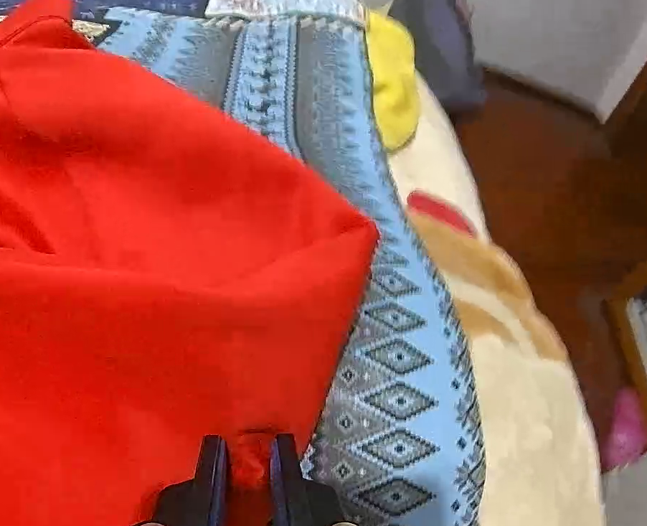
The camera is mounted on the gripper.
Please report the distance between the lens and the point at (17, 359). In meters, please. 0.105 meters from the camera.
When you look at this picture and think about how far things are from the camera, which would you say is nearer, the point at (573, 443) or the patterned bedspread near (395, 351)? That would be the patterned bedspread near (395, 351).
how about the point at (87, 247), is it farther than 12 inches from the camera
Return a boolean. false
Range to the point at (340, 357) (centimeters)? About 13.3 centimeters.
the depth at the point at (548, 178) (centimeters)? Somewhere near 134.8 centimeters.
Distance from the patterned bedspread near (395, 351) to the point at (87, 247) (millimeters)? Straight line: 114 millimeters.
